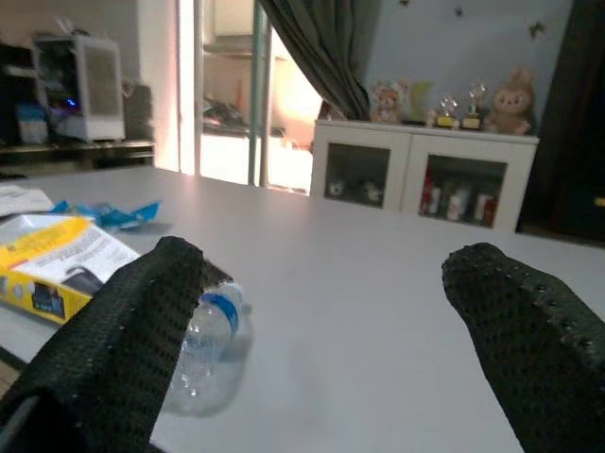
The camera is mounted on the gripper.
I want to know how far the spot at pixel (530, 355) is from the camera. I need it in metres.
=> 0.071 metres
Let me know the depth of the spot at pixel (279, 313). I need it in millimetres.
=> 399 millimetres
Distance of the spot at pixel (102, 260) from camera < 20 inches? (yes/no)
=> yes
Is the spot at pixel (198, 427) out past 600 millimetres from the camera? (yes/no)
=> no
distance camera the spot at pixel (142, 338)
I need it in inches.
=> 2.7 inches
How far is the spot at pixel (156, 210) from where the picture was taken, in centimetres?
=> 64.4 centimetres
